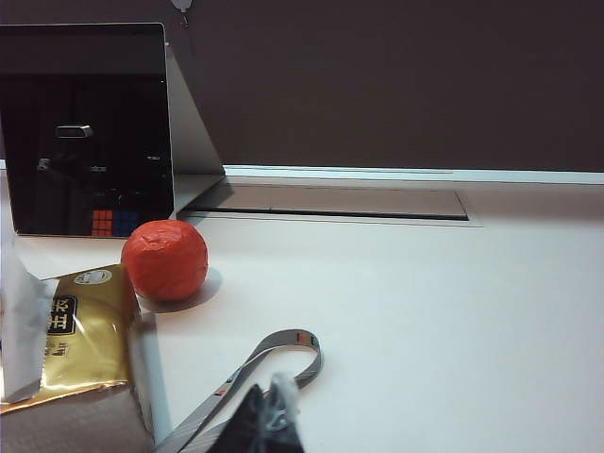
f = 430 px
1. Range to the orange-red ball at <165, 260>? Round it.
About 35 cm
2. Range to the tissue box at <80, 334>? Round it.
About 26 cm
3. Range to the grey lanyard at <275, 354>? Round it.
About 33 cm
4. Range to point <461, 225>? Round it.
About 52 cm
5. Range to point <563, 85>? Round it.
About 57 cm
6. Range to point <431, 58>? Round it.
About 57 cm
